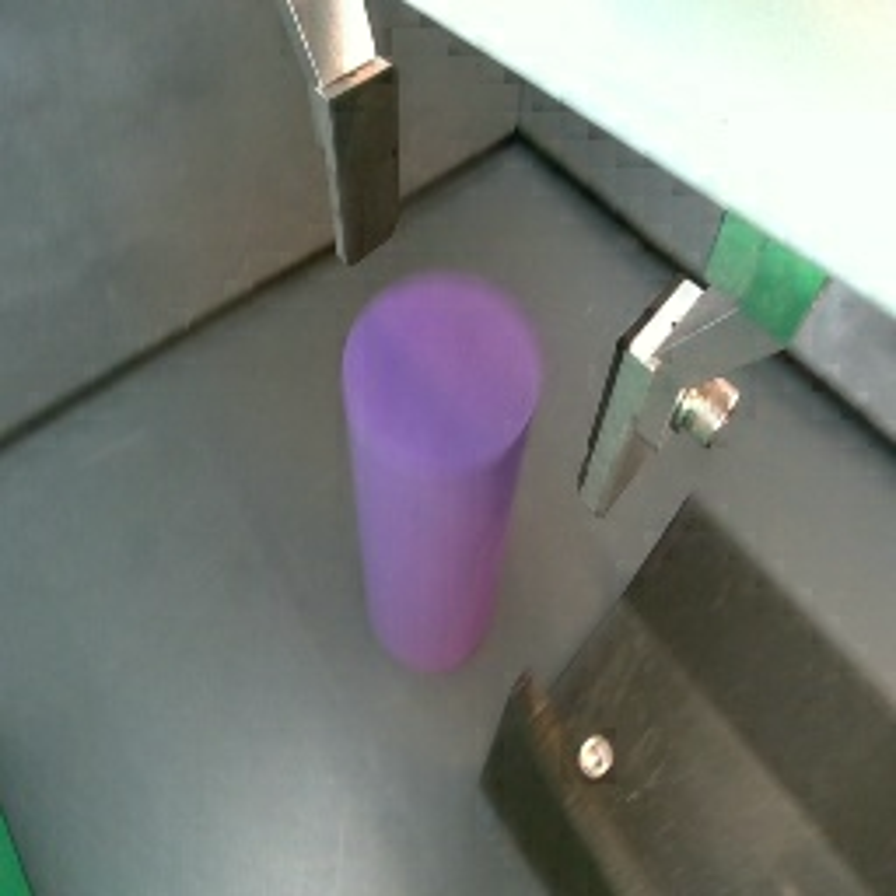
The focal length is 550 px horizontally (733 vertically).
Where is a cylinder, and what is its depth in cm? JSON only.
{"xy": [439, 372], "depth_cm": 13.8}
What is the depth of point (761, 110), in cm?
6.2
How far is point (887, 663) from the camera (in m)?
0.21
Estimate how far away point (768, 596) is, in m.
0.19
